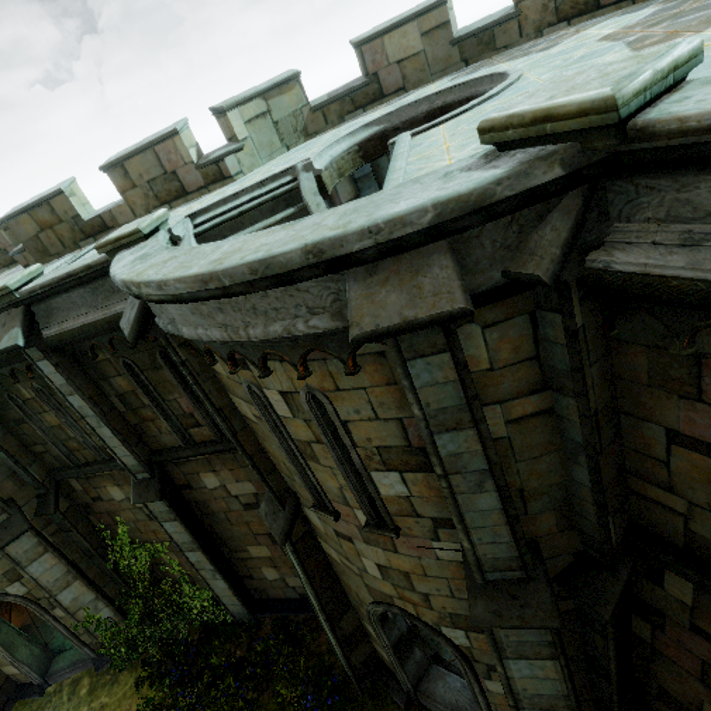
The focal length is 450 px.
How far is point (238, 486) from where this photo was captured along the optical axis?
413 inches

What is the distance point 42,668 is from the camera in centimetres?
1319

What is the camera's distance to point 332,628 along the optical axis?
9116 millimetres

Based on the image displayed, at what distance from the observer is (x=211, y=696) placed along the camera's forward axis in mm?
11177

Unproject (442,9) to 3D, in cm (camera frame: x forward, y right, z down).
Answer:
(993, 186, -752)

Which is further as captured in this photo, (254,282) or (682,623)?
(682,623)

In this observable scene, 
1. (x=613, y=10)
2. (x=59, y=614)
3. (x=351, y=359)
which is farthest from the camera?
(x=59, y=614)

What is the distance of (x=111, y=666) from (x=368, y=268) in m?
15.0

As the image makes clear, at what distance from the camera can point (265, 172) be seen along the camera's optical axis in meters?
9.18

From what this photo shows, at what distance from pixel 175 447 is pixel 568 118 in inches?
387

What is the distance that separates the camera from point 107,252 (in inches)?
278

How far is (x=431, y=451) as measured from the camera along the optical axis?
4489 millimetres

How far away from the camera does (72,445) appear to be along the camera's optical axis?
10.8 metres

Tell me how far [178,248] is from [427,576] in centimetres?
562

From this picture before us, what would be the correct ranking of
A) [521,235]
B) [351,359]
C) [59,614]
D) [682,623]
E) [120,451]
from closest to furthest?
[521,235] → [351,359] → [682,623] → [120,451] → [59,614]

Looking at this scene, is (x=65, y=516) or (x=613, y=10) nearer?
(x=613, y=10)

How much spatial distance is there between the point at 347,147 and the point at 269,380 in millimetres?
5543

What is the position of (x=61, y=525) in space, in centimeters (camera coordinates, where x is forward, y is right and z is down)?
(1179, -807, 466)

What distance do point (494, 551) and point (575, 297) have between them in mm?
3199

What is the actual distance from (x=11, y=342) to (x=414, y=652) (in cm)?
1010

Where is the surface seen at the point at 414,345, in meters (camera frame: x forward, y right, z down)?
(3.83, 0.49, -0.08)

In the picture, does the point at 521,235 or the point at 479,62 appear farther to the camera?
the point at 479,62

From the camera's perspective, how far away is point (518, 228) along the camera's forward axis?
3.32 meters
